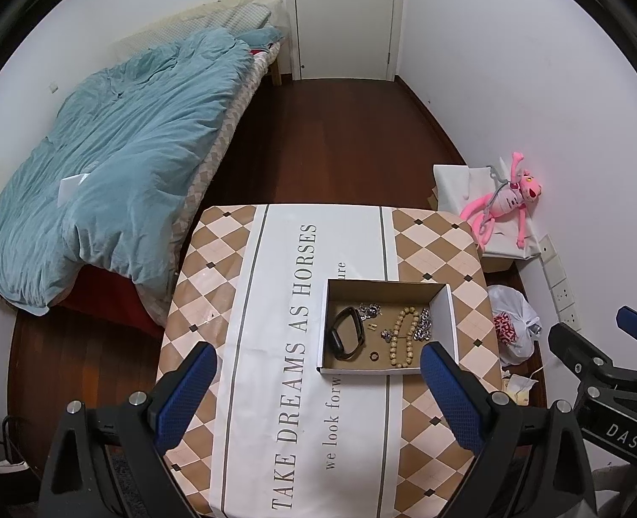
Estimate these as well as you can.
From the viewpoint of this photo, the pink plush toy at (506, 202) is 29.0 inches away.
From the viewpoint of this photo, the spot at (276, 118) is 61.4 inches away.
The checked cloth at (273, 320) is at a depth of 15.4 inches.
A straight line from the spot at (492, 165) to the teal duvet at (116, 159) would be 50.0 inches long.
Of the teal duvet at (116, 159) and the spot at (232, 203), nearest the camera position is the teal duvet at (116, 159).
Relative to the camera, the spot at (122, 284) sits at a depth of 17.1 inches.
